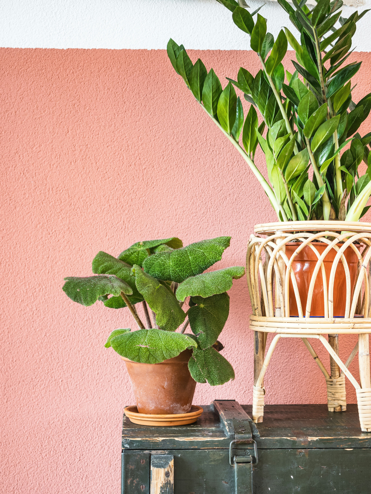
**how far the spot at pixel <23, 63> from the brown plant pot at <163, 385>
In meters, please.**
0.85 meters

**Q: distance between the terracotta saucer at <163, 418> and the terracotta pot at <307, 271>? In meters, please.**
0.39 meters

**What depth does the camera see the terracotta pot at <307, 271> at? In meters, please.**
1.20 meters

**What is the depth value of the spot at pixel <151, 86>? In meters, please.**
1.53 meters

